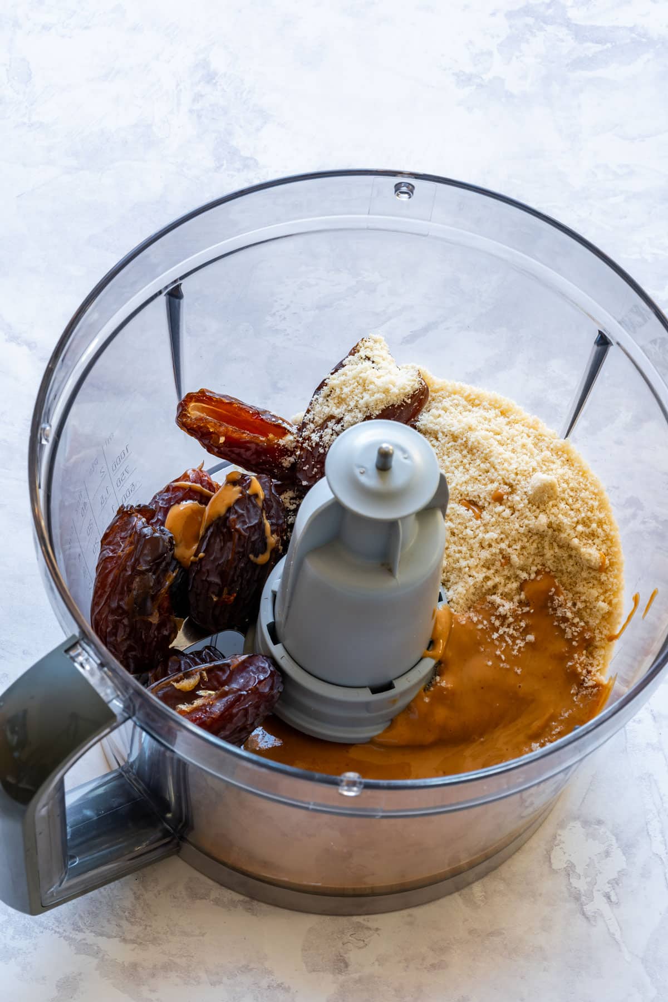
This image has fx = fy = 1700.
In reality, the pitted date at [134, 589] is 0.8in wide.
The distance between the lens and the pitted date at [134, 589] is 18.4in.
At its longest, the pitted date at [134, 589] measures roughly 1.8in.
